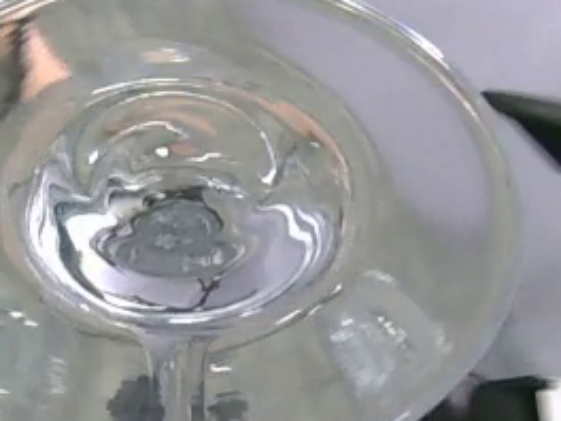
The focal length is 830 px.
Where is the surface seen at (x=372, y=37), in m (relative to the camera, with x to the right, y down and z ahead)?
(0.012, -0.023, 0.115)

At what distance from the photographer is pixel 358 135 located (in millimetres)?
115

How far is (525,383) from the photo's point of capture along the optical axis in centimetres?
68.6

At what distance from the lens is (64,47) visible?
113mm

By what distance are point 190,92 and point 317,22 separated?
20 millimetres

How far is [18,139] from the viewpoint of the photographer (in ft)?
0.36

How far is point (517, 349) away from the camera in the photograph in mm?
993

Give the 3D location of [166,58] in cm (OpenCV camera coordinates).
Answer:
(-1.6, -2.1, 11.6)

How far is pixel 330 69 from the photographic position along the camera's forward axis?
0.379 feet

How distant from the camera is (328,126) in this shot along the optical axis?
115 millimetres

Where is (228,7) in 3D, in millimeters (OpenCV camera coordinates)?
(-7, -27, 115)

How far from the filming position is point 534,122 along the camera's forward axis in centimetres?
35.5

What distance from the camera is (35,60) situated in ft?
0.37

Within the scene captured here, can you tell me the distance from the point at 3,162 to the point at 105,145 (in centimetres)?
1.4

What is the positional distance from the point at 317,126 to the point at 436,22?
2.499ft
